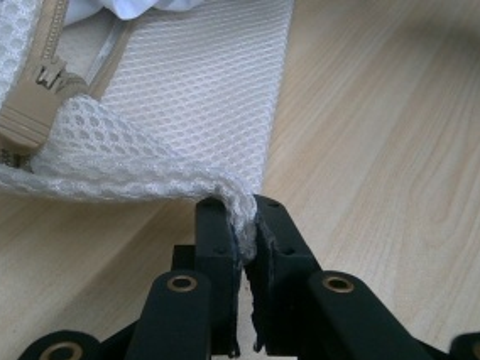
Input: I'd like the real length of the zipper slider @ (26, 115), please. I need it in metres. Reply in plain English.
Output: Around 0.030 meters, longest side.
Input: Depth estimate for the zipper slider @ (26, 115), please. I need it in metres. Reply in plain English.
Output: It's 0.086 meters away.
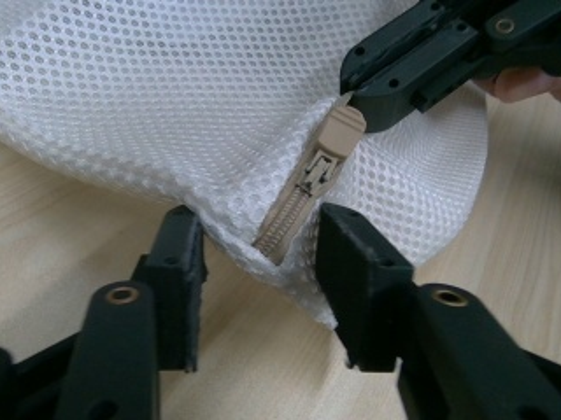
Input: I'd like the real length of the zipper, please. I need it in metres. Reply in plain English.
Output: Around 0.045 meters, longest side.
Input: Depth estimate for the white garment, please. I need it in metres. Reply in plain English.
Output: It's 0.163 meters away.
